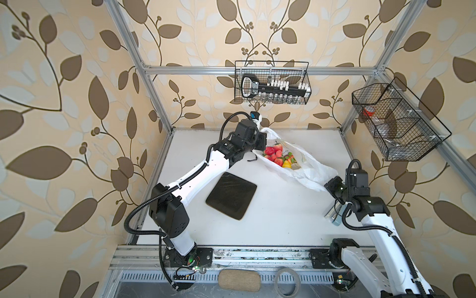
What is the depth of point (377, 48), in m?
0.864
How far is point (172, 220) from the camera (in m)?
0.437
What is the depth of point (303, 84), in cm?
82.6
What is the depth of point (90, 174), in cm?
65.2
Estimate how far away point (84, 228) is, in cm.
62.7
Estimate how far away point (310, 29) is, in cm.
80.9
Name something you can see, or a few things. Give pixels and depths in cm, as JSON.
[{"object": "grey tape roll", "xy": [297, 279], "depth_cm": 70.3}, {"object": "black square tray", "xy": [232, 195], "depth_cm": 92.8}, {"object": "beige sponge block", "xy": [238, 279], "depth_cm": 67.4}, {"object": "red cup in basket", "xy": [368, 111], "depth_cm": 89.2}, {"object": "black socket tool set", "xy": [251, 88], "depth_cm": 86.2}]
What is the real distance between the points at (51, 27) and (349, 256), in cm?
115.6
